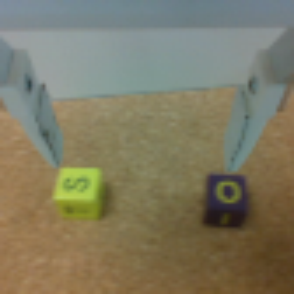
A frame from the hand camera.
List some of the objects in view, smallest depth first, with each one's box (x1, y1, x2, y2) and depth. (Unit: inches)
- purple letter cube: [203, 175, 248, 228]; 12.5 in
- yellow letter cube: [52, 168, 105, 220]; 12.5 in

